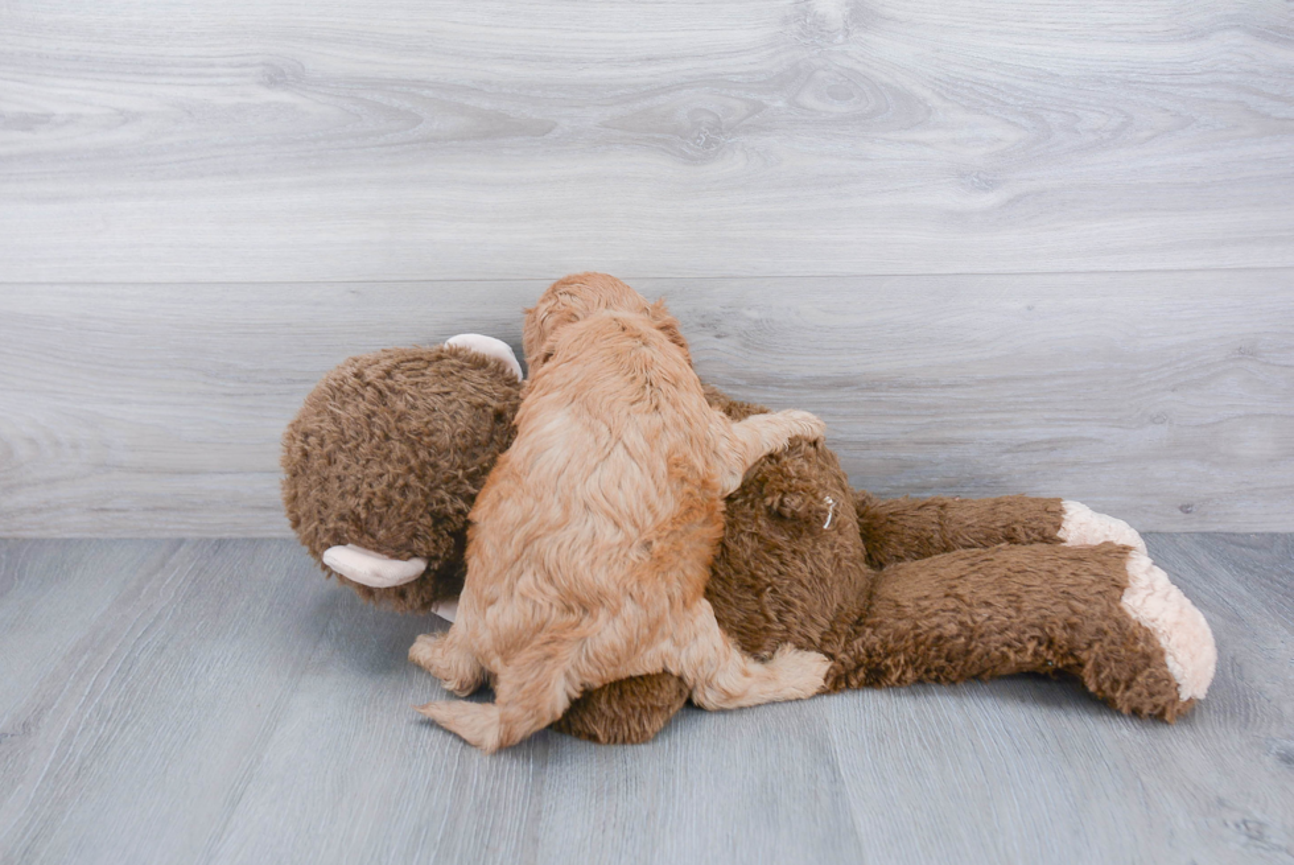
Prompt: How far off is the cream colored puppy from whoever took this picture?
[a] 26.6 cm
[b] 69.3 cm
[c] 42.9 cm
[d] 111.8 cm
Response: b

